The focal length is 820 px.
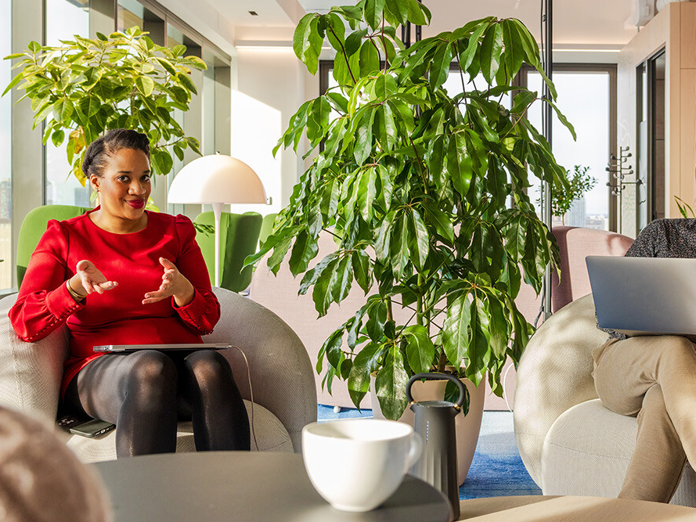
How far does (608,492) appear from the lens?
186cm

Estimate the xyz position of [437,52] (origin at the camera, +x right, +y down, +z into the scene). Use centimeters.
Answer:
(25, -59, 230)

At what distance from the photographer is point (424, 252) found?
216 cm

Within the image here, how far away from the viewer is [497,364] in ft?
7.45

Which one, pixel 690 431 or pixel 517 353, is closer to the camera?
pixel 690 431

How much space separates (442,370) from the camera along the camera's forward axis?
2.44 meters

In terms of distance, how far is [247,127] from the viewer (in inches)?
349

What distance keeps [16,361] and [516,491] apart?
1.45 metres

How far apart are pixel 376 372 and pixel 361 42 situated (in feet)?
3.28

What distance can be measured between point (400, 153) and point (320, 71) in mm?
7401

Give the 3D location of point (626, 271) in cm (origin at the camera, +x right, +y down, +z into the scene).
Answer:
(67, 3, 193)

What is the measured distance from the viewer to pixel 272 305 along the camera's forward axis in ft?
11.9

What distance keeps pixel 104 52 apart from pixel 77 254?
4.95ft

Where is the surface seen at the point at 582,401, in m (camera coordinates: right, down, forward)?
(0.62, 0.37, 2.13)

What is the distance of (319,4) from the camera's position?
24.1 feet

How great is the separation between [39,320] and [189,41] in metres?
6.35

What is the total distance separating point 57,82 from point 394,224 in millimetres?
1784

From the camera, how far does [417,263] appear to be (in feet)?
7.14

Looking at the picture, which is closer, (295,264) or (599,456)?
(599,456)

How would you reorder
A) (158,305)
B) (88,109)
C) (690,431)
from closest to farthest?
1. (690,431)
2. (158,305)
3. (88,109)

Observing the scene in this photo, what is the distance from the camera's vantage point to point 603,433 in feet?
6.28

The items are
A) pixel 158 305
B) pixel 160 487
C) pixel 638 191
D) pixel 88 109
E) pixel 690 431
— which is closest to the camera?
pixel 160 487

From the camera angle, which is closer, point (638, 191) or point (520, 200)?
point (520, 200)
